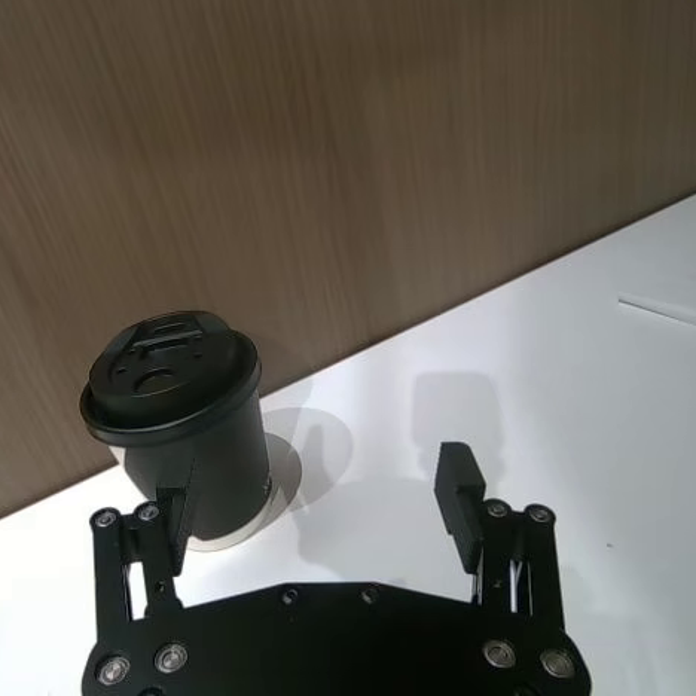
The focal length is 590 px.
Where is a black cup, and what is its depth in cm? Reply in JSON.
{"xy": [170, 394], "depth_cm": 25.6}
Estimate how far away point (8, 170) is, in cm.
30.1
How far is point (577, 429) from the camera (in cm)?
33.1
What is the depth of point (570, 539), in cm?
26.9
